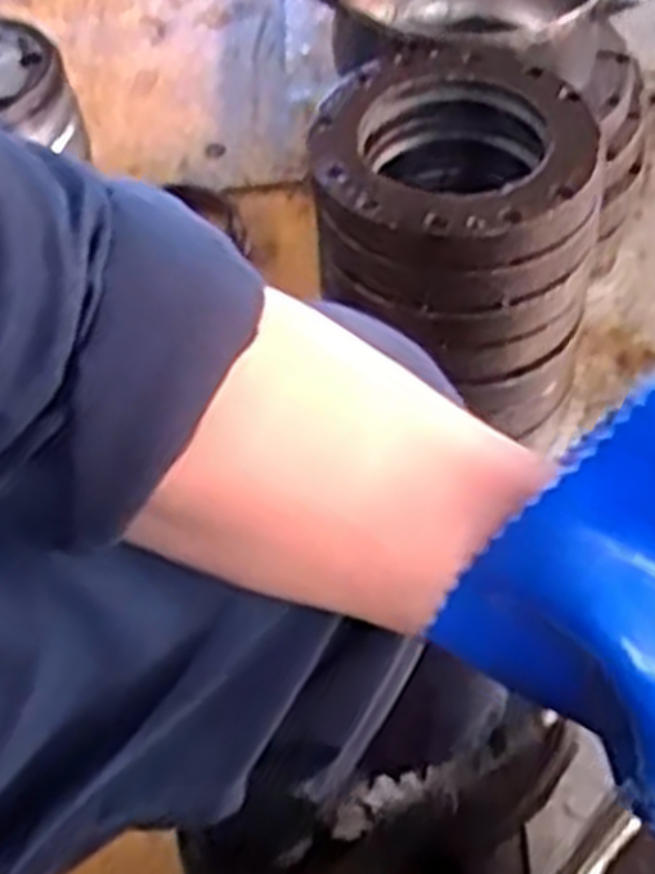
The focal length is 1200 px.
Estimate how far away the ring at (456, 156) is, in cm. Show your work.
Opposite edges: (307, 144), (603, 144)
Actual size ≈ 20.7 cm
Size in the image = 603 - 307 = 296 px
Depth = focal length · actual size / size in the image = 1200 · 20.7 / 296 = 83.9 cm
